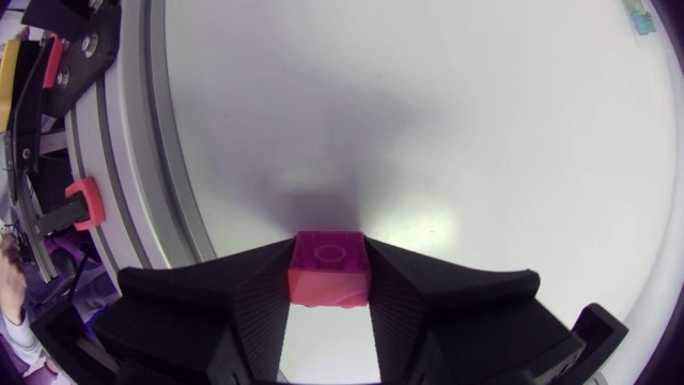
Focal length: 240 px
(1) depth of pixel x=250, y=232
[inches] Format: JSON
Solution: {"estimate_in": 5.1}
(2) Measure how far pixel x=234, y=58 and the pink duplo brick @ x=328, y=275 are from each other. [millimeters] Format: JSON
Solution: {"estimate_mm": 112}
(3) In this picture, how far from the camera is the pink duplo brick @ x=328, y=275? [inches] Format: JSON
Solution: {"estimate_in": 3.3}
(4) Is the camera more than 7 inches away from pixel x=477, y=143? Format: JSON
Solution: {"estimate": false}
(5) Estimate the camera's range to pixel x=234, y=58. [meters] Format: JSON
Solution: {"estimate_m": 0.107}
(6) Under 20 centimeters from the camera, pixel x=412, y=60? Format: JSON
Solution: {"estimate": true}
